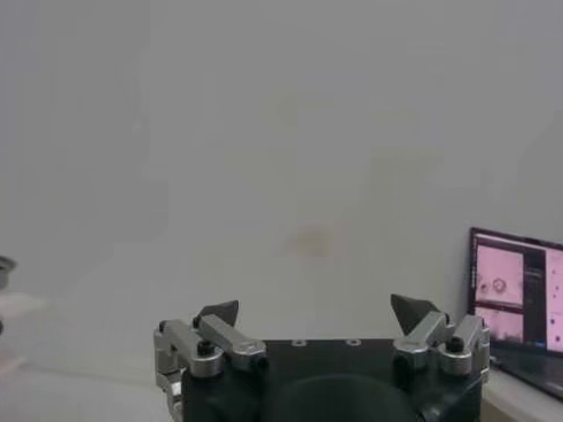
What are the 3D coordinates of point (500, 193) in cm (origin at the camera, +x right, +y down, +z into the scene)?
(49.7, -4.0, 82.9)

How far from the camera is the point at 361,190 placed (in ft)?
2.599

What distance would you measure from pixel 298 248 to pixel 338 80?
1.204 ft

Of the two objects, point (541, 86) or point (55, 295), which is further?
point (541, 86)

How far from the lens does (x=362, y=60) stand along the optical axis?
2.684 ft

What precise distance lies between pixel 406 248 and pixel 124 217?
0.578 m

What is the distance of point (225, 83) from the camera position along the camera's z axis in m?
0.786

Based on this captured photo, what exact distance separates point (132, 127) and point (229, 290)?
37.6 centimetres

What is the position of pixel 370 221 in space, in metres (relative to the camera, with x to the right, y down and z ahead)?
(0.189, 0.023, 0.789)

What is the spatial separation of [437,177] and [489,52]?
0.328 meters

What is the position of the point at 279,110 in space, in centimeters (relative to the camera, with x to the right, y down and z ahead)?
(-0.4, -20.7, 78.9)

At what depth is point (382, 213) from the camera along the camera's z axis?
2.600 ft

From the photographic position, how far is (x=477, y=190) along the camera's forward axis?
82.2 centimetres

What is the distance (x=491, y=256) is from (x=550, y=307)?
0.550 feet

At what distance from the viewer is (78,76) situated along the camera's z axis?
30.31 inches

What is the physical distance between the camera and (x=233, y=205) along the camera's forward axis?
76.2cm

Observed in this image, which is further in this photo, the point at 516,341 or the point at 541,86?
the point at 541,86

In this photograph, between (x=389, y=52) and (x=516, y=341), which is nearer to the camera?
(x=516, y=341)

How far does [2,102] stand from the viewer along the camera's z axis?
2.489 ft

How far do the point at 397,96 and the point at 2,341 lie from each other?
0.907m

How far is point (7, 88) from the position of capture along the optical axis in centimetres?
76.2
